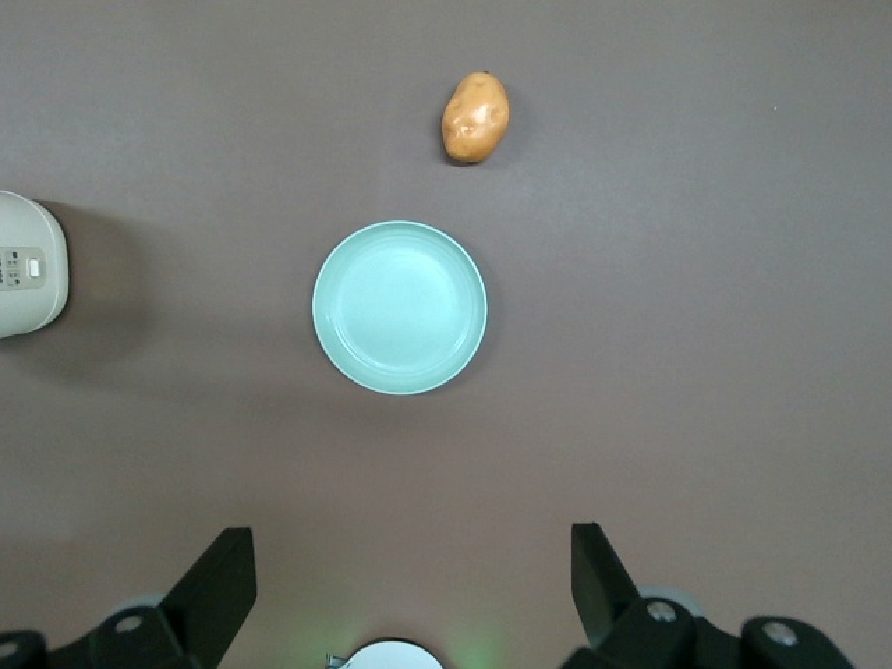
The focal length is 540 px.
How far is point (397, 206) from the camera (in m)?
0.61
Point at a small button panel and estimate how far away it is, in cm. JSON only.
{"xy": [17, 266], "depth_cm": 54.1}
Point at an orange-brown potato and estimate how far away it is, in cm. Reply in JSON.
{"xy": [474, 117], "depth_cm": 54.5}
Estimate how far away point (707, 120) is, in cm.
59.5
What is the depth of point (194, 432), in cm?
65.9
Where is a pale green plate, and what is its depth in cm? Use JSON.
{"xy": [400, 308], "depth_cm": 62.2}
